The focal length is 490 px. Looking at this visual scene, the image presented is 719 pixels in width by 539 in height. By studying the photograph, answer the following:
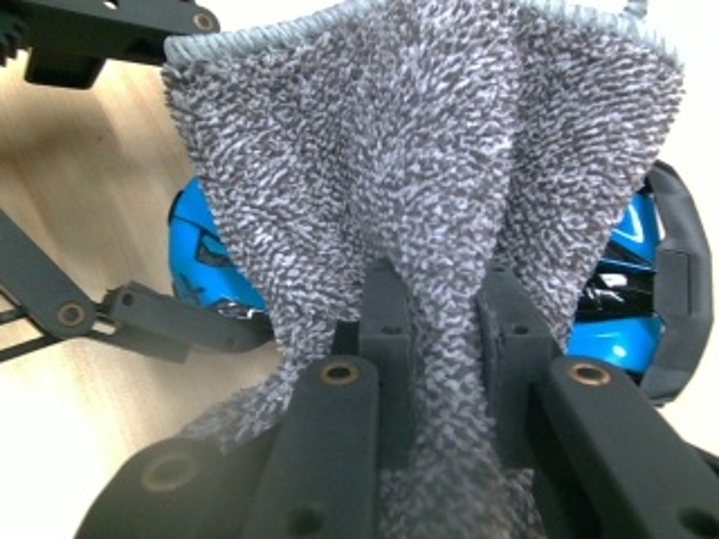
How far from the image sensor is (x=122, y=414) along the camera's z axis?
0.148 meters

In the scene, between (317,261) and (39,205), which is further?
(39,205)

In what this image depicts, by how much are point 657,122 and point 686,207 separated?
0.174ft

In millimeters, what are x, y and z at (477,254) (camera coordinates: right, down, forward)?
(21, -3, 86)

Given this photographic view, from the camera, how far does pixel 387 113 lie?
0.298 ft

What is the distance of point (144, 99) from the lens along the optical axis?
0.611 ft

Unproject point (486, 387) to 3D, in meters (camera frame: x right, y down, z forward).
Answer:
(0.021, 0.019, 0.078)

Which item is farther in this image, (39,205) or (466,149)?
(39,205)

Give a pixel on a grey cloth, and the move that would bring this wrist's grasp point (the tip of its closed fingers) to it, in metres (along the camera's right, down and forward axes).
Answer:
(423, 169), offset (-0.005, -0.024, -0.026)

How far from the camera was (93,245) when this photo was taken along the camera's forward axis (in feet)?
0.549

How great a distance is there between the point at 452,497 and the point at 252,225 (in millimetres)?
58

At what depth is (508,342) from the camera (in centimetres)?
7.1

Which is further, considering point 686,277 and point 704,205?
point 704,205

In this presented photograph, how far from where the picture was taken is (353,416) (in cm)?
6.0

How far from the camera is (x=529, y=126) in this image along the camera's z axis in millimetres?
91

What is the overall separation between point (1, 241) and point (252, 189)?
5.6cm

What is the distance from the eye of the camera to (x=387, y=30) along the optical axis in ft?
0.302
